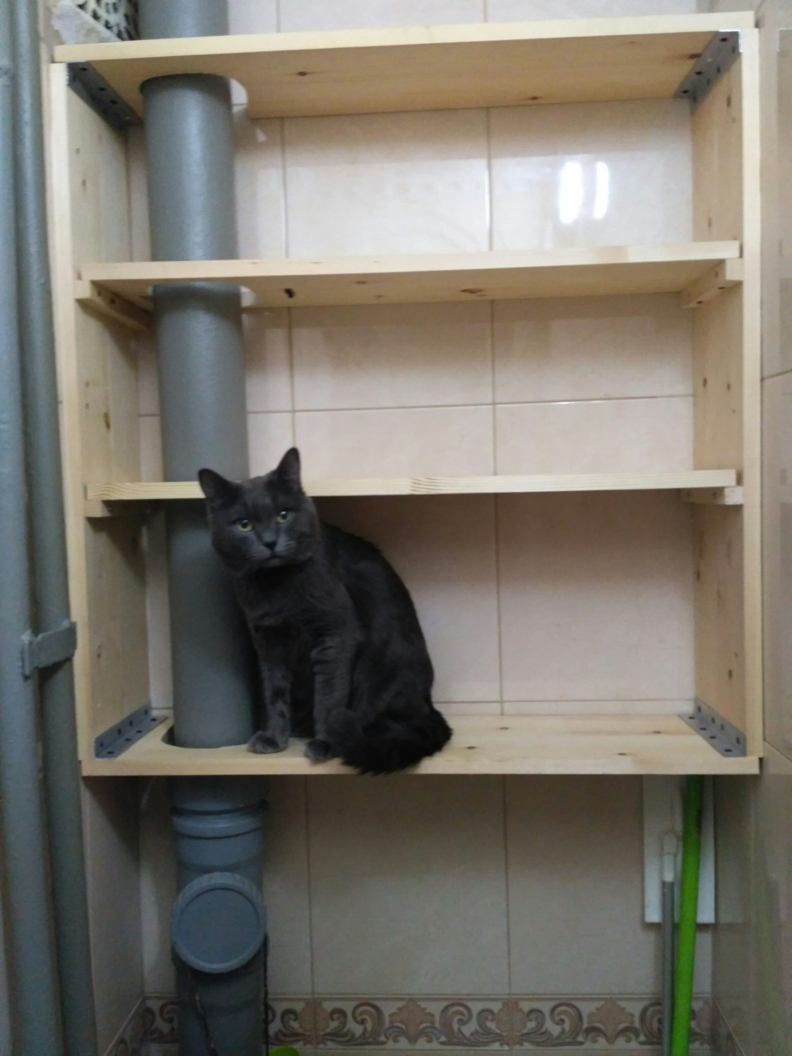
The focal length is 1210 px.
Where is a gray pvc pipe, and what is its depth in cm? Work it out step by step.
Pixel: (200, 391)
Opposite edges: (189, 5), (210, 745)
Size in the image = √((210 - 189)² + (745 - 5)²) = 740 px
True size ≈ 89.4 cm
Distance from the camera = focal length × true size / size in the image = 1210 × 89.4 / 740 = 146.2 cm
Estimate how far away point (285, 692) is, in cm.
146.2
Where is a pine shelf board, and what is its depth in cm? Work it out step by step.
Pixel: (425, 64)
Opposite edges: (55, 59), (752, 22)
Size in the image = √((752 - 55)² + (59 - 22)²) = 698 px
True size ≈ 80.9 cm
Distance from the camera = focal length × true size / size in the image = 1210 × 80.9 / 698 = 140.2 cm
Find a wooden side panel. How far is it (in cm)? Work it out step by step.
Pixel: (730, 399)
Opposite edges: (751, 29), (751, 753)
Size in the image = 753 - 29 = 724 px
True size ≈ 84.3 cm
Distance from the camera = focal length × true size / size in the image = 1210 × 84.3 / 724 = 140.9 cm
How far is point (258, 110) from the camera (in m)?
1.54
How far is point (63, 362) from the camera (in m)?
1.40
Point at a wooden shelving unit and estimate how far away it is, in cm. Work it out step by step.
Pixel: (425, 278)
Opposite edges: (61, 315), (758, 383)
Size in the image = √((758 - 61)² + (383 - 315)²) = 700 px
True size ≈ 82.2 cm
Distance from the camera = focal length × true size / size in the image = 1210 × 82.2 / 700 = 142.1 cm
